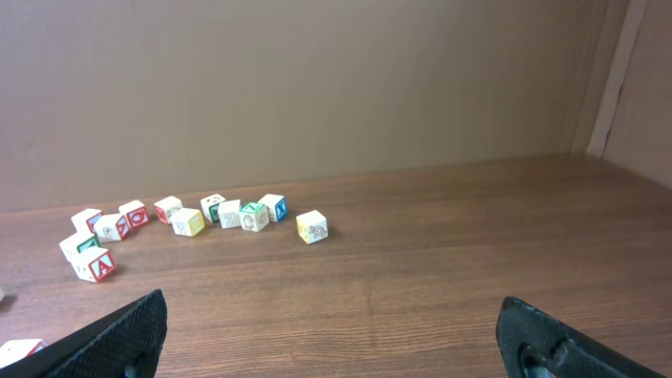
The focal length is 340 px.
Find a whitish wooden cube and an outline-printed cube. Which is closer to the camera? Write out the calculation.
Whitish wooden cube: pixel (311, 221), depth ~ 44.9 cm
Outline-printed cube: pixel (229, 208), depth ~ 49.7 cm
Comparison: 44.9 < 49.7
Closer: whitish wooden cube
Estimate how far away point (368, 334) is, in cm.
31.2
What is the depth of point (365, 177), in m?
0.624
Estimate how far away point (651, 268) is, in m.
0.359
